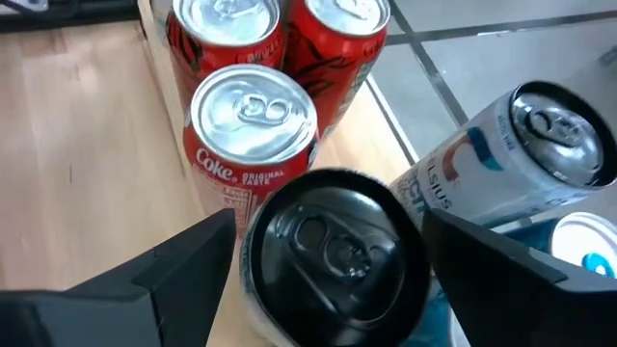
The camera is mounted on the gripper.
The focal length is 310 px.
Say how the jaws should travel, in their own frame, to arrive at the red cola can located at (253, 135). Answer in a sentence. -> The hand-frame displacement from the fingertips to the red cola can located at (253, 135) is 3.4cm left, 2.3cm up and 3.6cm forward.
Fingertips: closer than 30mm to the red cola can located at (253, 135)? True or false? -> false
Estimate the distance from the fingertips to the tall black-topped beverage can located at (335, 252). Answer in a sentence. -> The tall black-topped beverage can located at (335, 252) lies roughly 2.0cm from the fingertips.
